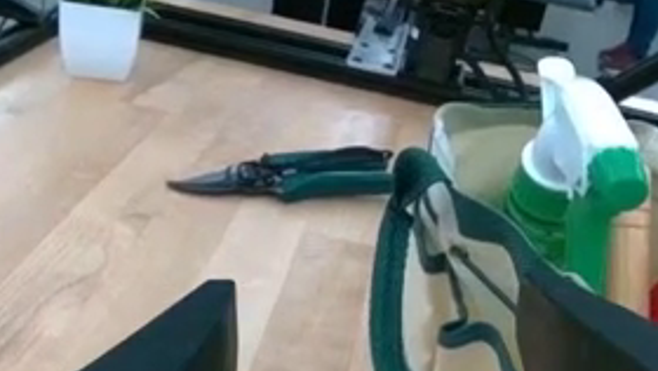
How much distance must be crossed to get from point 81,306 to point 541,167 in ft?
0.81

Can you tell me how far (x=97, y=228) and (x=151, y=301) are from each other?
7.7 centimetres

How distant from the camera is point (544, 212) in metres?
0.28

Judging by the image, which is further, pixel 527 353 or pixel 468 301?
pixel 468 301

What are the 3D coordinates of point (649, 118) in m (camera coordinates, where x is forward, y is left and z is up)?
(0.780, -0.325, 0.068)

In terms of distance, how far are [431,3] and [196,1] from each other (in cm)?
28.7

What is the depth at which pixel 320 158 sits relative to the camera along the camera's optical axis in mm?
563

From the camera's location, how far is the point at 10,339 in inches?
14.23

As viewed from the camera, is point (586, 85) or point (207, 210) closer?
point (586, 85)

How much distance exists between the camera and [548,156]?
0.888ft

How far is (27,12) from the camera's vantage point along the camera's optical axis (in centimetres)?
69.1

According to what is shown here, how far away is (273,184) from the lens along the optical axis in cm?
52.8

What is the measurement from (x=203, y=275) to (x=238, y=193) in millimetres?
101

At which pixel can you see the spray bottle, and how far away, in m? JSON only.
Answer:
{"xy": [581, 174], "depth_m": 0.238}

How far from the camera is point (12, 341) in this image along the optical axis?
0.36 metres

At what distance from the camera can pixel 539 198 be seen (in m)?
0.28

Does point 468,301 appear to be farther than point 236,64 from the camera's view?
No

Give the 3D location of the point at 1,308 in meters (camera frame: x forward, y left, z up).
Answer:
(0.380, 0.166, -0.062)
